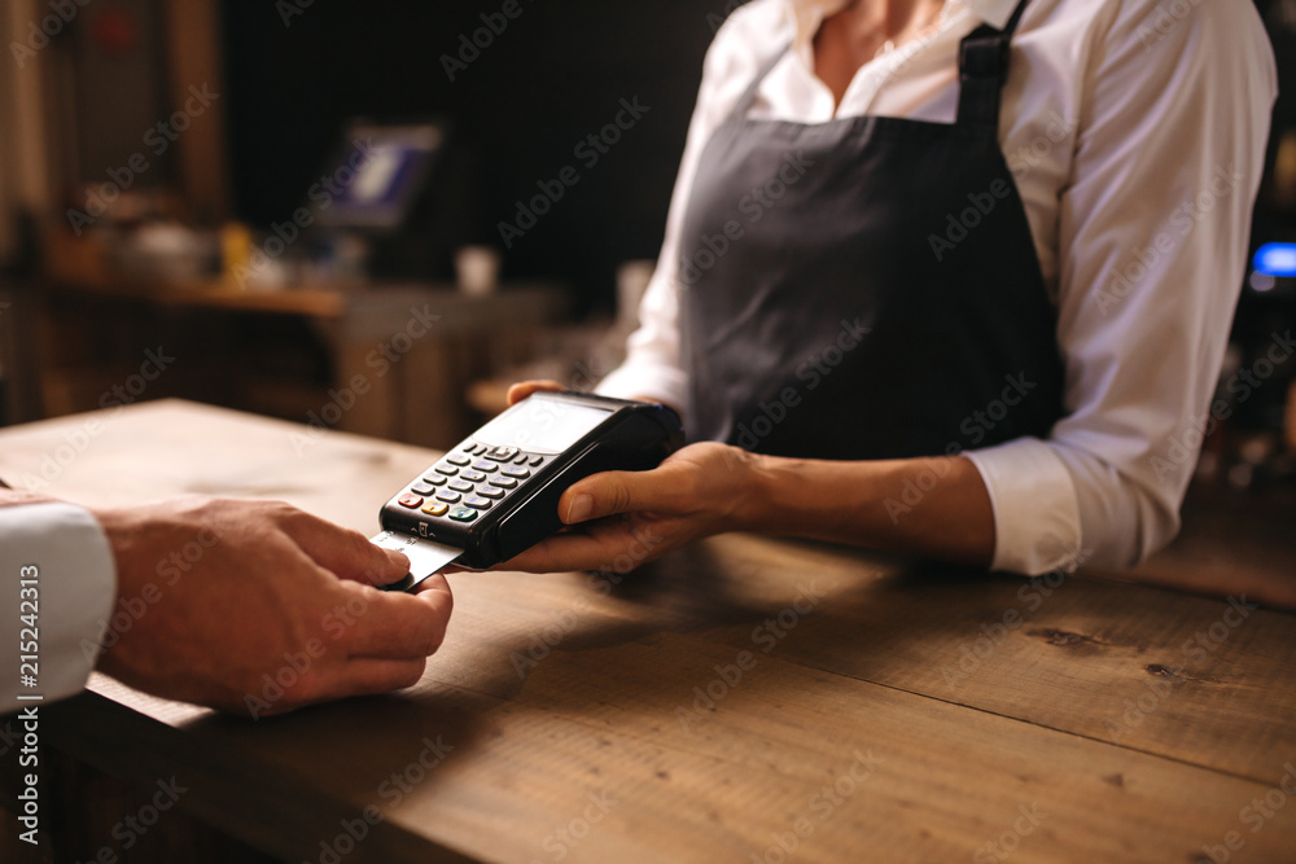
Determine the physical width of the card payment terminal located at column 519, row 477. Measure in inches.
3
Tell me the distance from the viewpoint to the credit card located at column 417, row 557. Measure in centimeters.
67
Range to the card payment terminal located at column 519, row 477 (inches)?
27
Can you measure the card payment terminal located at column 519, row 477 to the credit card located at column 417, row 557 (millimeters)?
66
